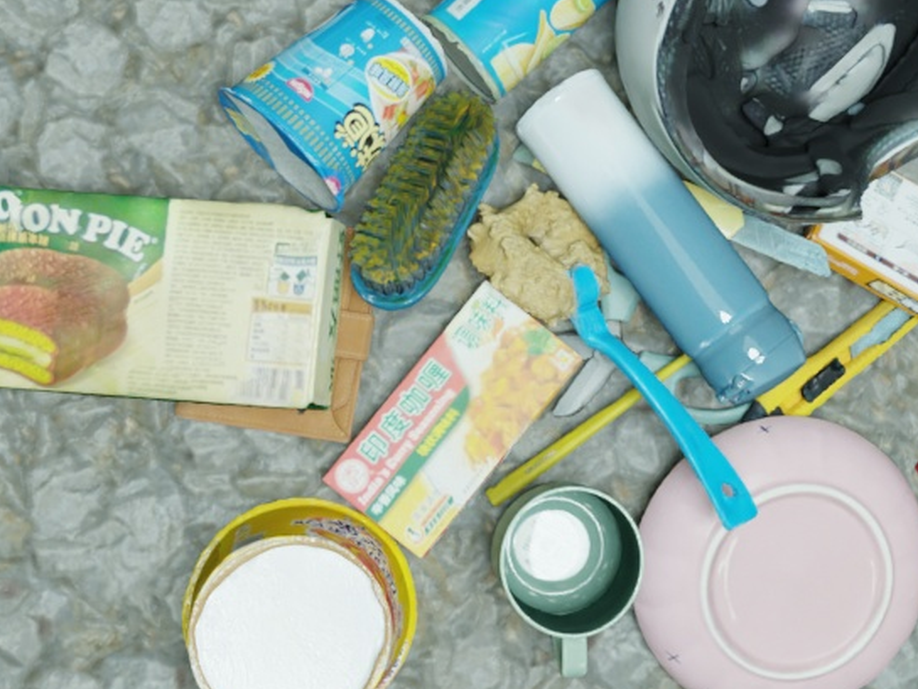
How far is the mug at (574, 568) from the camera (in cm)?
91.2
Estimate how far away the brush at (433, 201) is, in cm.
92.9
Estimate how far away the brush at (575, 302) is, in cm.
91.6
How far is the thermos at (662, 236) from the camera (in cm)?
92.8
